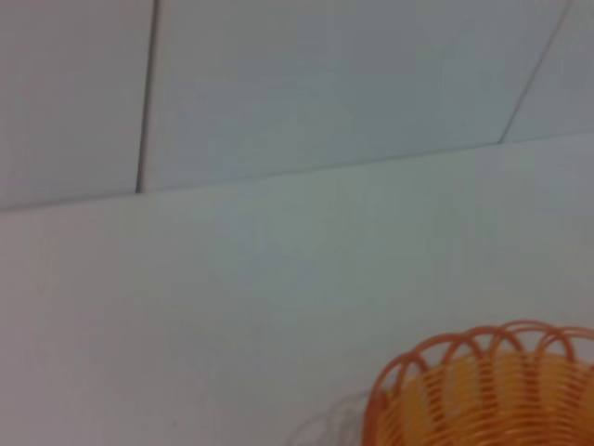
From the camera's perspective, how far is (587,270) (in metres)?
0.42

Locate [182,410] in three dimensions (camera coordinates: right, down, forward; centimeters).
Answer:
(-4.6, 7.8, 24.2)

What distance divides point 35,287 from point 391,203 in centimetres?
25.6

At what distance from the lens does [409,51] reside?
1.388 feet

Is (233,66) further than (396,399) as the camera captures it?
Yes

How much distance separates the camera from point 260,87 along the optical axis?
1.207 feet

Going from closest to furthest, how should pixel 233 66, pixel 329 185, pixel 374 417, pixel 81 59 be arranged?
pixel 374 417
pixel 81 59
pixel 233 66
pixel 329 185

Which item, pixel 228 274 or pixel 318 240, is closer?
pixel 228 274

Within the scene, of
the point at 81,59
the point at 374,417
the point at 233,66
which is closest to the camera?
the point at 374,417

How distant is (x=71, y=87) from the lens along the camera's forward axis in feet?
0.99

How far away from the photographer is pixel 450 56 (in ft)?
1.48

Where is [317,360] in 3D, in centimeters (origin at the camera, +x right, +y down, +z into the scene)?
(1.4, 6.8, 28.3)

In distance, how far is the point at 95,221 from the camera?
0.33m

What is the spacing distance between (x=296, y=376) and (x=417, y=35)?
0.892 ft

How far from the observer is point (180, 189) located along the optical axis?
1.243ft

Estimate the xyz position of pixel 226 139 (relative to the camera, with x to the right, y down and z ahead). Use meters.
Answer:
(-0.043, -0.058, 0.380)

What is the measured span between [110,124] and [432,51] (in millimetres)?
251

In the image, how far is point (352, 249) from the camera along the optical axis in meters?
0.37

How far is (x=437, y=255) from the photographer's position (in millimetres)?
386

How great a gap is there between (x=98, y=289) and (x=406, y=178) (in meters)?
0.27

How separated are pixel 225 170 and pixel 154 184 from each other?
0.168ft

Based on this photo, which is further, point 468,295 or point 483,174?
point 483,174

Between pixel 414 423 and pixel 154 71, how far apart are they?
22.8cm
